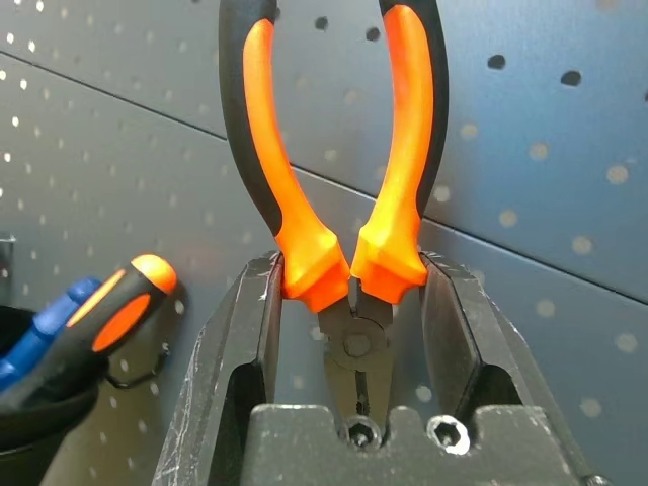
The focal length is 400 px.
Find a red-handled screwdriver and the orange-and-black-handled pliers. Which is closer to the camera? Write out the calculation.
Red-handled screwdriver: at (102, 324), depth: about 17.1 cm
Orange-and-black-handled pliers: at (388, 267), depth: about 12.7 cm
Depths: 12.7 < 17.1
Closer: orange-and-black-handled pliers
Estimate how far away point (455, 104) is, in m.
0.151
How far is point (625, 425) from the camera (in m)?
0.125
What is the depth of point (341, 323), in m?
0.136
